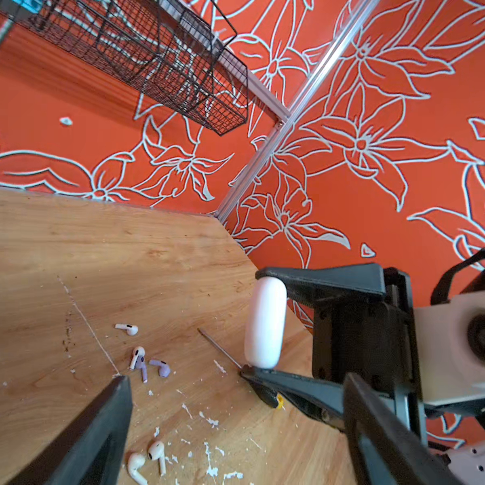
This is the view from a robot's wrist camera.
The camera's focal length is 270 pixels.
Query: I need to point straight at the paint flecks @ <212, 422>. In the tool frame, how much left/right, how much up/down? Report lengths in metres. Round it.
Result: Left 0.03 metres; down 0.31 metres
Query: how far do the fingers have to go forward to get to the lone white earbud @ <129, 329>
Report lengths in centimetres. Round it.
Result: 24 centimetres
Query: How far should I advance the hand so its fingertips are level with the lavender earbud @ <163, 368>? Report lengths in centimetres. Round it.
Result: 21 centimetres
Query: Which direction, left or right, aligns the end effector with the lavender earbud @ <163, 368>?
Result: Left
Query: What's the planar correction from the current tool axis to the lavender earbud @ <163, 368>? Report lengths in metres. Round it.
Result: Left 0.10 metres; down 0.25 metres
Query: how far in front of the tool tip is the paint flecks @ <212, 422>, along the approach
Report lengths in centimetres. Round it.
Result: 17 centimetres
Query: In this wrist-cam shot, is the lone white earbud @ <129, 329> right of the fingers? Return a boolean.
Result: False
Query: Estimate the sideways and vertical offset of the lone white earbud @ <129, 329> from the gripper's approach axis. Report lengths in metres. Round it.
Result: Left 0.15 metres; down 0.21 metres
